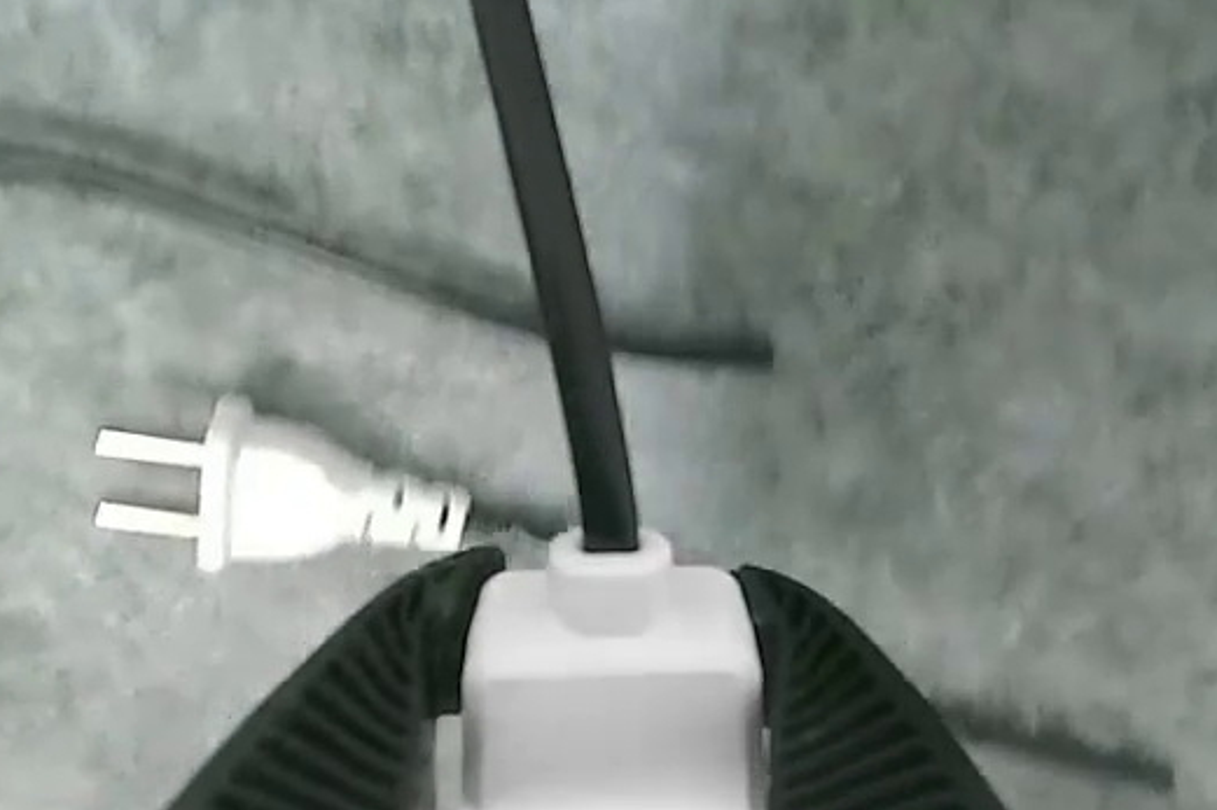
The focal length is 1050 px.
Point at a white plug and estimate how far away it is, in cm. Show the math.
Position in the image: (286, 496)
Endpoints: (274, 419), (285, 559)
Span in pixels = sqrt((285 - 274)^2 + (559 - 419)^2) = 140 px
True span: about 2.2 cm
Distance from the camera = focal length * true span / span in pixels = 1050 * 2.2 / 140 = 16.5 cm
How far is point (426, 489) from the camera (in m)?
0.161
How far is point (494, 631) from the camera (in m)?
0.110
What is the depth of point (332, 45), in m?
0.140
